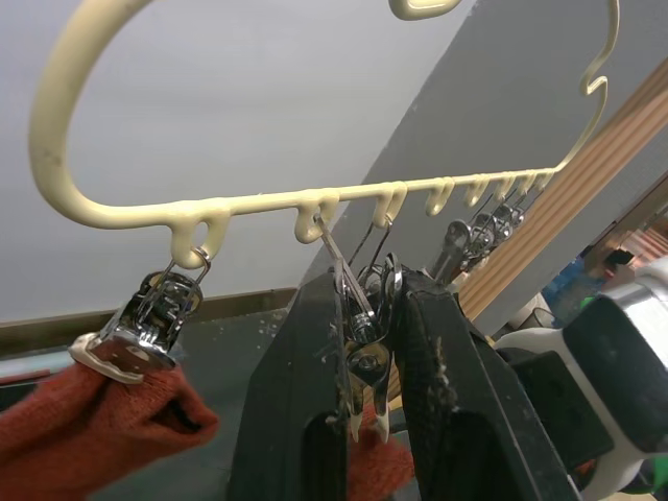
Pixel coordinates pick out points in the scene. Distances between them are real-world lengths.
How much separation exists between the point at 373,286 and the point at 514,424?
0.05 m

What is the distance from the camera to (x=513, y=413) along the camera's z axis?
0.06 metres

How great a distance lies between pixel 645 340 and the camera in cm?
13.3

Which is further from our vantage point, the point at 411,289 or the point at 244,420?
the point at 411,289

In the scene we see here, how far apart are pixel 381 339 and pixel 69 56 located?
0.262 ft

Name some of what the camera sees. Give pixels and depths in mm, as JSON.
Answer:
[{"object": "clip", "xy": [359, 335], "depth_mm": 94}]

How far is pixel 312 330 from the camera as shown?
7.2 cm

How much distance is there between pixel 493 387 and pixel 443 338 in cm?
1.1

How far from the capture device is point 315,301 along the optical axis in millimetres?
82

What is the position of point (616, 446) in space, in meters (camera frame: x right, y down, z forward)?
(0.104, 0.072, 0.147)

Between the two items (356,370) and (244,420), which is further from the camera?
(356,370)

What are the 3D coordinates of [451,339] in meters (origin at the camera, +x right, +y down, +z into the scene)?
(0.021, 0.016, 0.071)

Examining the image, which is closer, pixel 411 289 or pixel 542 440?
pixel 542 440

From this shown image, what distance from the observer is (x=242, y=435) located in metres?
0.06

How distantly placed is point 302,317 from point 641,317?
12.6cm

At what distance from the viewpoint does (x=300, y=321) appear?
0.07 m

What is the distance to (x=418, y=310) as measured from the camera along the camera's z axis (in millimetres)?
79

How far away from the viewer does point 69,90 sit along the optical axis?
69 mm
